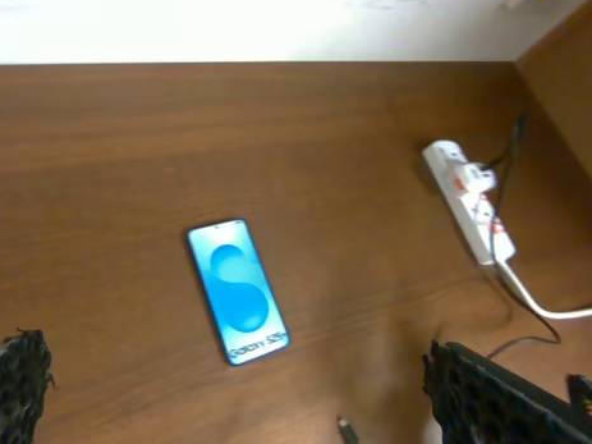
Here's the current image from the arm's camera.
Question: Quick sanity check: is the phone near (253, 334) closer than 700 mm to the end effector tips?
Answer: yes

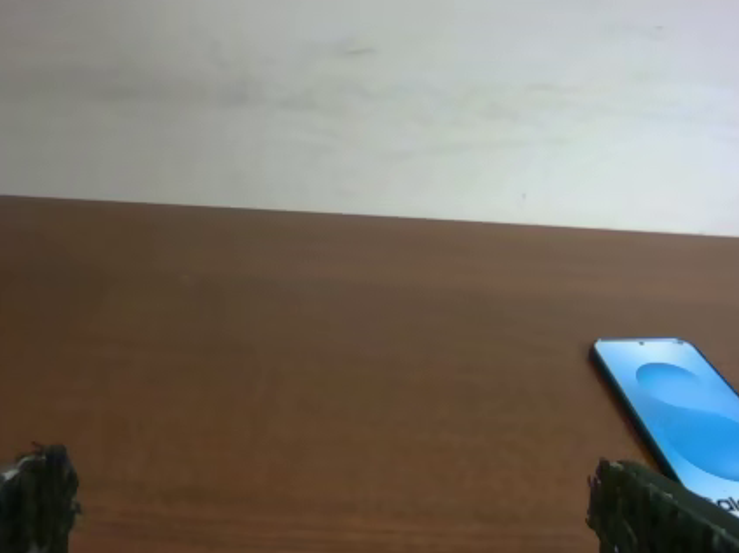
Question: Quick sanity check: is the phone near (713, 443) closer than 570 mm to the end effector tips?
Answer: yes

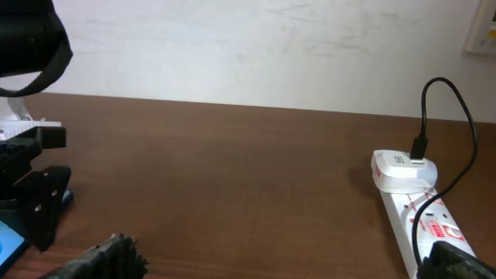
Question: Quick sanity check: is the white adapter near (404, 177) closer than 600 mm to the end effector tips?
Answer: yes

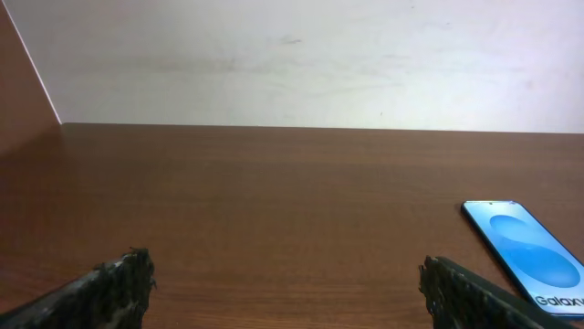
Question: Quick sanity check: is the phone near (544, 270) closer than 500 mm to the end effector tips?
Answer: yes

